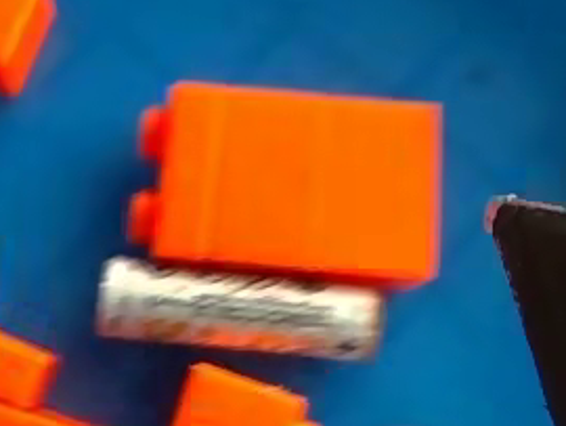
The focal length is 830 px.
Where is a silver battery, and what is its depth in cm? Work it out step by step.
Pixel: (145, 305)
Edge pixels: (98, 295), (379, 327)
Size in the image = √((379 - 98)² + (327 - 295)²) = 283 px
Real size ≈ 4.9 cm
Distance from the camera = focal length · real size / size in the image = 830 · 4.9 / 283 = 14.4 cm
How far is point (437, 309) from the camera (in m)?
0.163
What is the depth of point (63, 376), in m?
0.157
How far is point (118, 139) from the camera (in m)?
0.168
